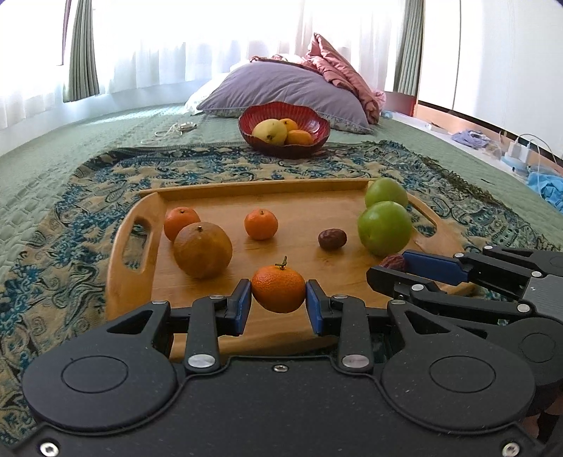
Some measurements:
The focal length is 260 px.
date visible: Yep
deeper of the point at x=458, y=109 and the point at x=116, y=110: The point at x=116, y=110
